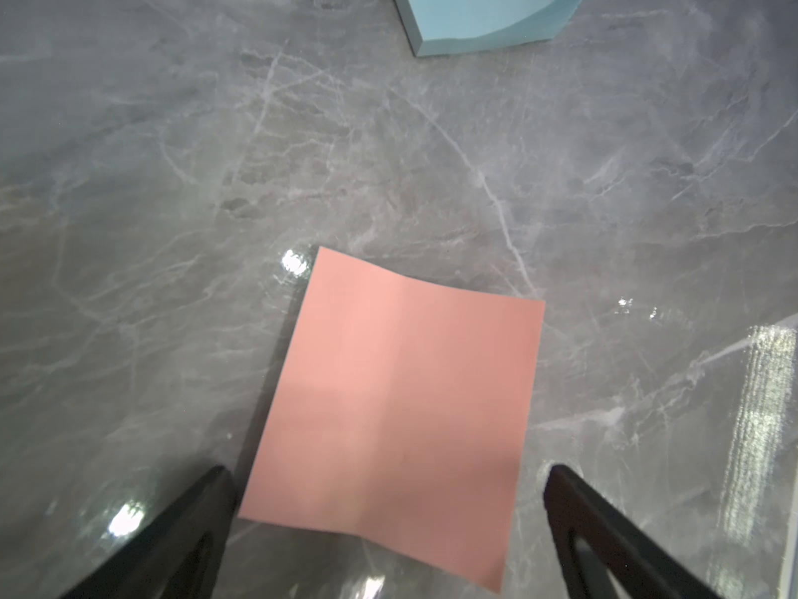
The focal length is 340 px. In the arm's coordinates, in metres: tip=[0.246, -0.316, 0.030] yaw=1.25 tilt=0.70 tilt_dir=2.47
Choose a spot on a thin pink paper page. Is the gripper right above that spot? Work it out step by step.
Thin pink paper page: pixel (390, 454)
Spot straight below the gripper: (382, 471)
Offset right in the picture ≈ 0.002 m
Offset up in the picture ≈ 0.005 m
Picture right, in the arm's axes = (cos(yaw), sin(yaw)) = (cos(1.25), sin(1.25)) = (0.315, 0.949)
Picture up, in the arm's axes = (-sin(yaw), cos(yaw)) = (-0.949, 0.315)
Move = offset right × picture right + offset up × picture up = 0.002 × (0.315, 0.949) + 0.005 × (-0.949, 0.315) = (-0.004, 0.003) m
Target = tip + move = (0.246, -0.316) + (-0.004, 0.003) = (0.242, -0.313) m
Length of the move = √((-0.004)² + 0.003²) = 0.005 m
Lined up (within 0.02 m)? 0.005 < 0.02, so yes
